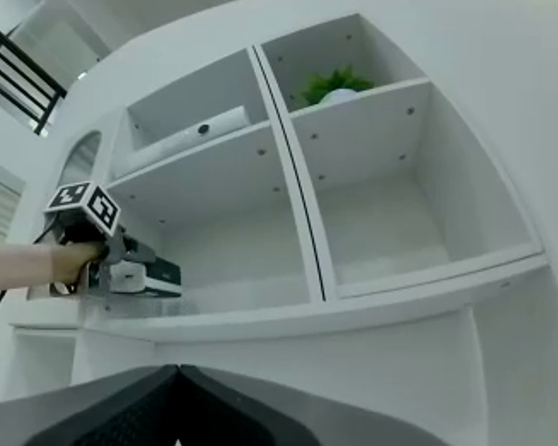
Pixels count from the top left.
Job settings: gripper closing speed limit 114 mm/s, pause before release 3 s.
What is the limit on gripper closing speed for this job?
The gripper closing speed limit is 114 mm/s.

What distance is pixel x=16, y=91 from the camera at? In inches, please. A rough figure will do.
57

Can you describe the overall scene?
A white shelving unit with several open compartments stands against a pale wall, seen at a tilt through a wide-angle view. A hand at the left holds a device with black-and-white square markers near one of the shelves. A few items sit in the compartments, including some greenery and a long white object, while other sections are empty.

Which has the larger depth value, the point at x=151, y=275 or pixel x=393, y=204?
pixel x=393, y=204

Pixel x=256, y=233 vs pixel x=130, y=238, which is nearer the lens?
pixel x=130, y=238

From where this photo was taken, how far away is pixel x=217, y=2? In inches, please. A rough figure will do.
113

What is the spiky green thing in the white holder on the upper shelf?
It is a small potted plant, possibly artificial.

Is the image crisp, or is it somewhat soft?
Somewhat soft

